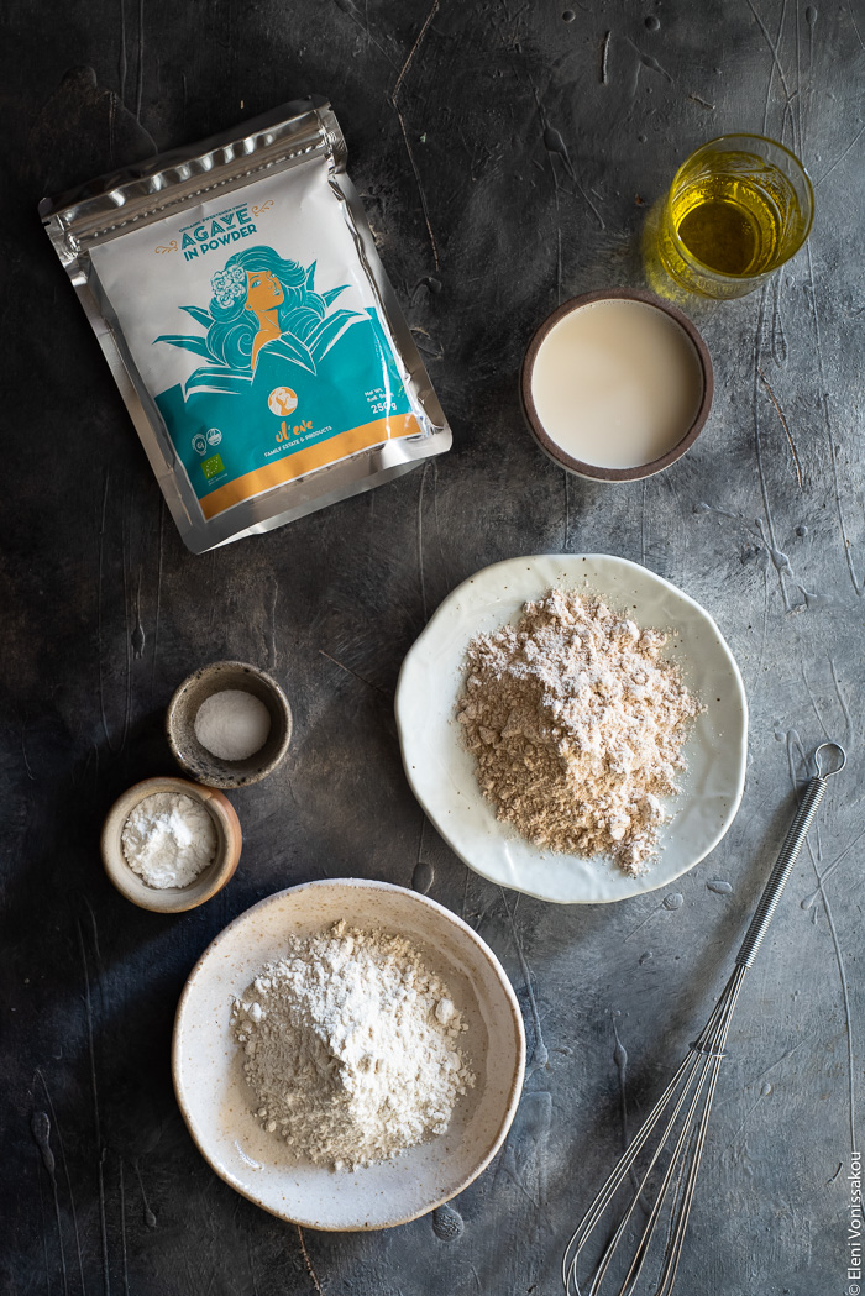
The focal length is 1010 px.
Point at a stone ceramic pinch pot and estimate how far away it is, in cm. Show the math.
Position in the image: (617, 384)
Opposite edges: (549, 456), (683, 316)
Apparent span = sqrt((683 - 549)**2 + (456 - 316)**2) = 194 px
Actual span ~ 9.5 cm
Distance = focal length * actual span / apparent span = 1010 * 9.5 / 194 = 49.5 cm
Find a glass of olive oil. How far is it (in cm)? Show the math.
Position in the image: (734, 215)
Opposite edges: (682, 287), (785, 148)
Apparent span = sqrt((785 - 682)**2 + (287 - 148)**2) = 173 px
Actual span ~ 8.7 cm
Distance = focal length * actual span / apparent span = 1010 * 8.7 / 173 = 50.8 cm
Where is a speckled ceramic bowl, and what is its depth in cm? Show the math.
Position in the image: (234, 1096)
Opposite edges: (174, 1081), (524, 1039)
Apparent span = sqrt((524 - 174)**2 + (1081 - 1039)**2) = 353 px
Actual span ~ 17.4 cm
Distance = focal length * actual span / apparent span = 1010 * 17.4 / 353 = 49.8 cm
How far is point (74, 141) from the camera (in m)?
0.518
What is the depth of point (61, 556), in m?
0.528
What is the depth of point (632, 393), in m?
0.497
